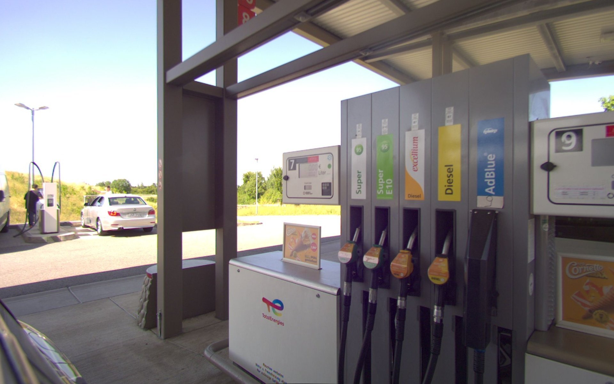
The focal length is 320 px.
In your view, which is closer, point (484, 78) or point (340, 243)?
point (484, 78)

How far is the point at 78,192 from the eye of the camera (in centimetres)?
4524

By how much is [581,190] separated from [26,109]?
18.8 m

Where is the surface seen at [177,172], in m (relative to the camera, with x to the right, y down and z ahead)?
(-1.31, -0.19, 3.35)

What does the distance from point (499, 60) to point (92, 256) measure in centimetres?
909

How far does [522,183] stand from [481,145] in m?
0.23

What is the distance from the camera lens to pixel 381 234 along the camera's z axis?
1183 cm

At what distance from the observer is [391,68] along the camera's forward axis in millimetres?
1602

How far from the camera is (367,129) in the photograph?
1.68 m

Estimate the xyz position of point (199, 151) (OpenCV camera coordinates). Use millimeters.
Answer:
(-1207, -452, 3729)

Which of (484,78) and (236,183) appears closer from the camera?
(484,78)

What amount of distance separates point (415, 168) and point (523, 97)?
482mm

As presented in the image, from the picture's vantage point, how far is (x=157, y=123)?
10.8 ft

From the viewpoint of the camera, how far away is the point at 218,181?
3838 mm

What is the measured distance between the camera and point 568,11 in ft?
3.66

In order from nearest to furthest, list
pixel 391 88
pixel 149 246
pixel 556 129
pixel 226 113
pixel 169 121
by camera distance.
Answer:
pixel 556 129 < pixel 391 88 < pixel 169 121 < pixel 226 113 < pixel 149 246

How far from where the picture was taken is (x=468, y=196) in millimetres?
1377

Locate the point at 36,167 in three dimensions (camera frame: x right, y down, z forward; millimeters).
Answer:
(-9648, -842, 11593)

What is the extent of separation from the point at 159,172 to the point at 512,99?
312 centimetres

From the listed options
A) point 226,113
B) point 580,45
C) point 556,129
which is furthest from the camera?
point 226,113

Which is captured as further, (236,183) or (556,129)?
(236,183)

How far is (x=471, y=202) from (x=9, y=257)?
33.8 feet

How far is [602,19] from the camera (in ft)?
3.53
